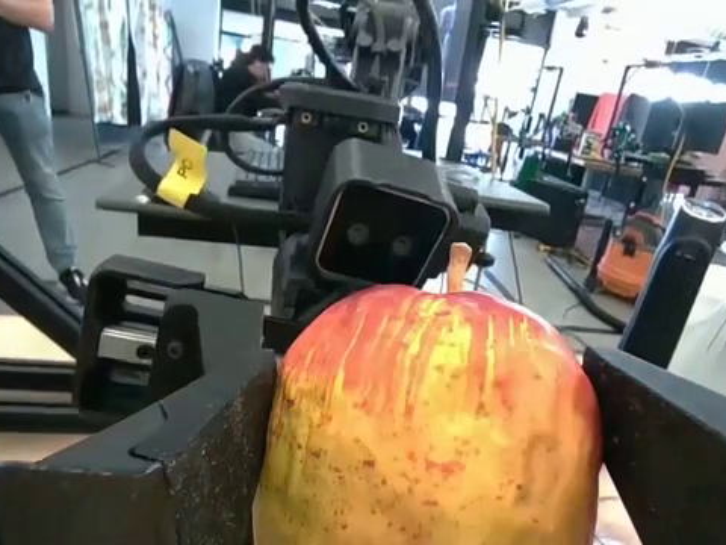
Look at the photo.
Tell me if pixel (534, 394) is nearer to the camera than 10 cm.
Yep.
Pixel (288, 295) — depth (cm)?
19.7
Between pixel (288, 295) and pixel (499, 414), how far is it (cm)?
12.9
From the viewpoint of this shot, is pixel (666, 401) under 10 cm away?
Yep.
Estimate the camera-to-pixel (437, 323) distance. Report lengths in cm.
8.7
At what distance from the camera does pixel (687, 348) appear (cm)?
207.1
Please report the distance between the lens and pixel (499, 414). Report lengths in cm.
8.0
